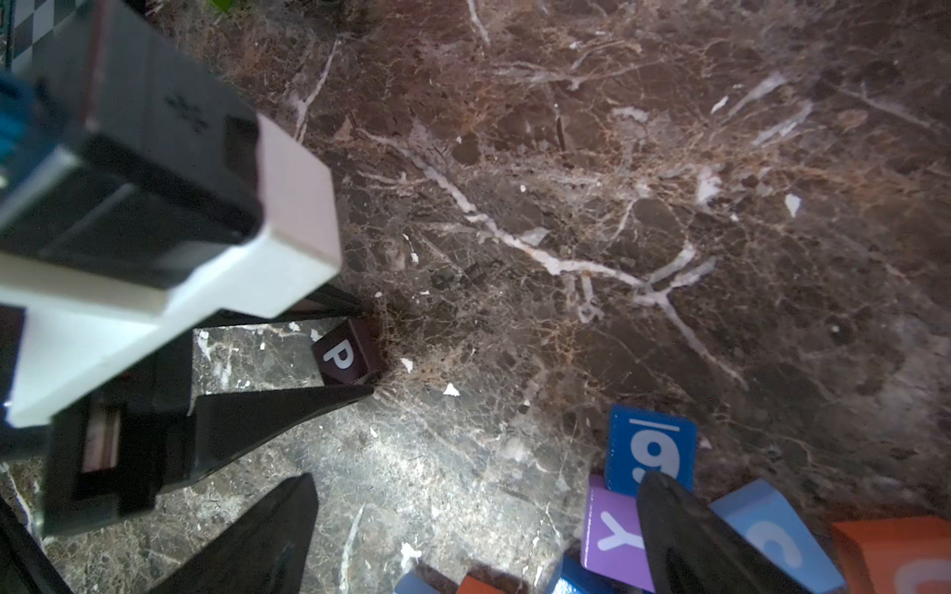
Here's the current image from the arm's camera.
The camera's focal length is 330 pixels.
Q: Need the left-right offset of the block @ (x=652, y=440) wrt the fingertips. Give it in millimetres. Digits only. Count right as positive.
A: 70
